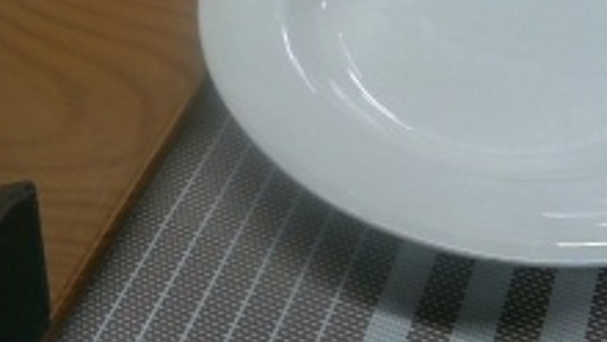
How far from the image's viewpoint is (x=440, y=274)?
18.6cm

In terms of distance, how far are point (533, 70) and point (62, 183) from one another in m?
0.172

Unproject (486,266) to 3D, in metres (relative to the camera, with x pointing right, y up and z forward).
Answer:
(0.056, -0.029, 0.186)

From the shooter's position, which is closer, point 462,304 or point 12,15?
point 462,304

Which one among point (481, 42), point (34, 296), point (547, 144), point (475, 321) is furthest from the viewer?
point (481, 42)

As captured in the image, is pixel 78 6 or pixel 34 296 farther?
pixel 78 6

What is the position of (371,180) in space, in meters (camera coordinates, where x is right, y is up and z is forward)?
(0.019, -0.003, 0.171)

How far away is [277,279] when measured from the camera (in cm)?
18.9

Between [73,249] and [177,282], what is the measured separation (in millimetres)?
38

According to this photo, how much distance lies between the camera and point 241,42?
0.201 m

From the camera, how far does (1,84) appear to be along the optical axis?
9.45 inches

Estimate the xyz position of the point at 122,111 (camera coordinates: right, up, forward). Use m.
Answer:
(-0.069, 0.023, 0.227)

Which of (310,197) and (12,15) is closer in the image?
(310,197)

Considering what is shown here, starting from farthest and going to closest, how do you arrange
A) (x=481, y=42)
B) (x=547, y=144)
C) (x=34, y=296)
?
(x=481, y=42), (x=547, y=144), (x=34, y=296)

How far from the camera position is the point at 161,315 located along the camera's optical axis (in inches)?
7.33

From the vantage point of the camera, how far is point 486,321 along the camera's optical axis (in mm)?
177

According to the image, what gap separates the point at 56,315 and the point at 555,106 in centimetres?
17.6

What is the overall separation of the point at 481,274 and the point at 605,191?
0.043 m

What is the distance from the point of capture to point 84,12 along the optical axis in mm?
257

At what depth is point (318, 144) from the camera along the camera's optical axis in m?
0.179

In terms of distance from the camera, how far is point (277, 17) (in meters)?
0.209
